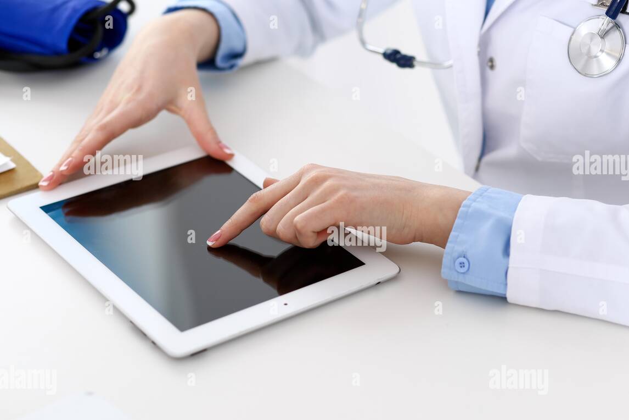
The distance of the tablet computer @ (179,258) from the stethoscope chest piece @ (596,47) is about 38 cm.
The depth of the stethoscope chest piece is 91 cm.
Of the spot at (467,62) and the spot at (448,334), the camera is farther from the spot at (467,62).
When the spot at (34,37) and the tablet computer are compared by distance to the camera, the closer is the tablet computer.
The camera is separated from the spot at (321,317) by 78 cm.
